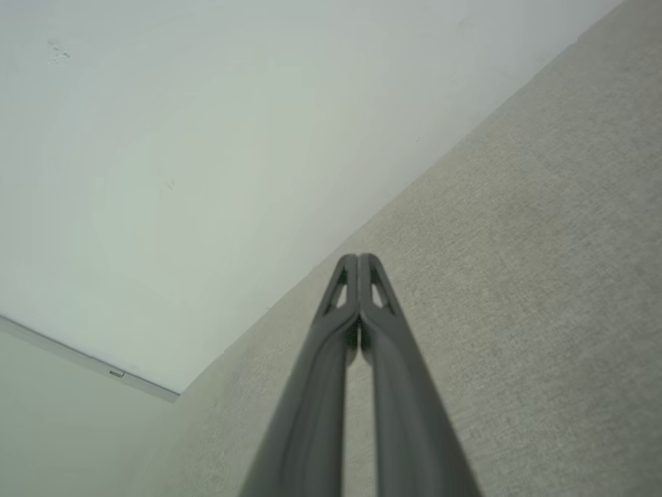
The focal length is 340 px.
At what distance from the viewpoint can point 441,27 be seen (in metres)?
0.48

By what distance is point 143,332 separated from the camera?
88.1cm

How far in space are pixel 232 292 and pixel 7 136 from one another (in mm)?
494

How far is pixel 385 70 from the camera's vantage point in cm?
51.8

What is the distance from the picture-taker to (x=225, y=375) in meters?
0.52

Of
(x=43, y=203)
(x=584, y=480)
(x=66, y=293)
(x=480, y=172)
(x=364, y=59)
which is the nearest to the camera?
(x=584, y=480)

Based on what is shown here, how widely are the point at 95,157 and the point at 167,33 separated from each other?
10.41 inches

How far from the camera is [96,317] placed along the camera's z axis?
85.9cm

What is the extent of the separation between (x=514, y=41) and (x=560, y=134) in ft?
1.11

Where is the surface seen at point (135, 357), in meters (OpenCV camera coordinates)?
(-0.529, 0.294, 0.943)

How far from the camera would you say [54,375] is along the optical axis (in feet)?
3.01

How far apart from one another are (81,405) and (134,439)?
0.545 ft

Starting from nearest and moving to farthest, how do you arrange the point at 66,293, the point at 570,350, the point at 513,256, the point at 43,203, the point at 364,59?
the point at 570,350 → the point at 513,256 → the point at 364,59 → the point at 43,203 → the point at 66,293

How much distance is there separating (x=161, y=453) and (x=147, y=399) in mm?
562

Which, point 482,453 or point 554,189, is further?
point 554,189

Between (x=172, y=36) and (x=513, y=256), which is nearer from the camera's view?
(x=513, y=256)

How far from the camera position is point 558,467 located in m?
0.14

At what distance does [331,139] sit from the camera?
1.908 feet

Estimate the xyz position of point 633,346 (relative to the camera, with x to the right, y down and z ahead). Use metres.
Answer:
(0.135, 0.044, 0.138)

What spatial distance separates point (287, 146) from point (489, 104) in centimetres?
34.6

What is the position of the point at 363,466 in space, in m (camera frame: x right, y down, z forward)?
(0.021, 0.141, 0.216)

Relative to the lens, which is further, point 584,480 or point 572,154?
point 572,154

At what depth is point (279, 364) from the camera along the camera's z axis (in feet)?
1.28
